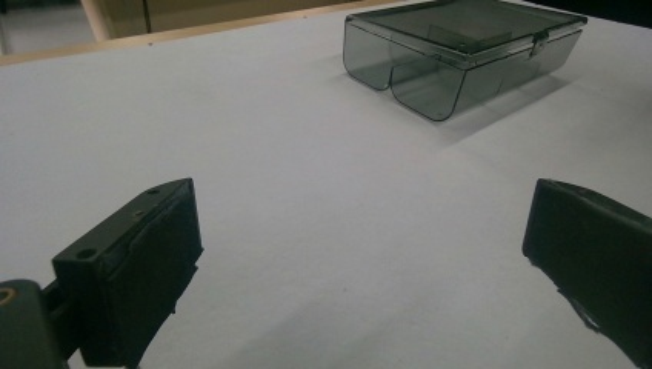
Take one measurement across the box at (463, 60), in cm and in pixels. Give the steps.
Physical span ≈ 20.9 cm
Edges: (343, 60), (565, 60)
Apparent span = 565 − 343 = 222 px
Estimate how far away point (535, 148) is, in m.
0.23
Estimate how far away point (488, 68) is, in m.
0.23
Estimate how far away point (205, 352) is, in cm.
12.0
